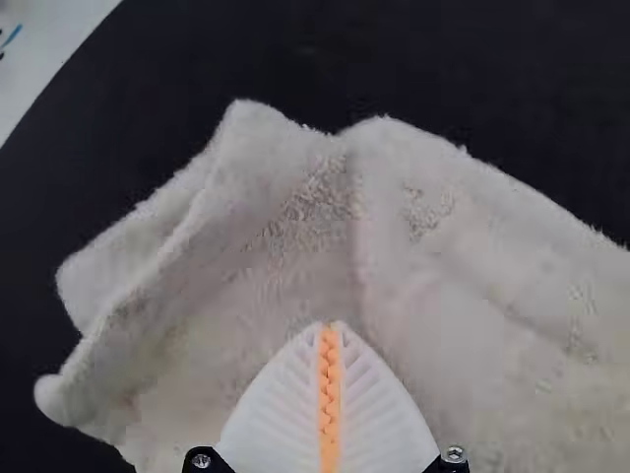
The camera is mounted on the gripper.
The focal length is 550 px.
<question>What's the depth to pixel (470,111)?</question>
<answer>Approx. 16.2 centimeters.</answer>
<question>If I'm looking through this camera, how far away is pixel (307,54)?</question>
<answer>Approx. 21.9 centimeters.</answer>
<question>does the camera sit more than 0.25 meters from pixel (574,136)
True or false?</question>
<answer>False.</answer>
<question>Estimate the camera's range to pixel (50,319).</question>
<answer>Approx. 22.9 centimeters.</answer>
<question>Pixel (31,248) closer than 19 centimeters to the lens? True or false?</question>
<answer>False.</answer>
